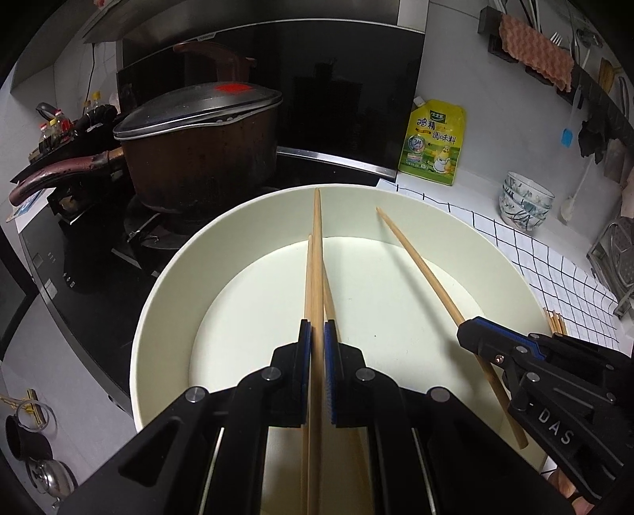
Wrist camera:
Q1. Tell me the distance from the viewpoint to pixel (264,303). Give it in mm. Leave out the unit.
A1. 190

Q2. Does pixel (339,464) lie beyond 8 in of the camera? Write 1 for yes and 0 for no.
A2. 0

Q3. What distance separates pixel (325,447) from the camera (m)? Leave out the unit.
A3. 0.119

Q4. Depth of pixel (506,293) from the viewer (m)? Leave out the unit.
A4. 0.171

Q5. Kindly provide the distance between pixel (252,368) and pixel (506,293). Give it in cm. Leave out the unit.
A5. 22.3

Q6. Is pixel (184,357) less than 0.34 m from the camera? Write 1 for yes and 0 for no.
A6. 1

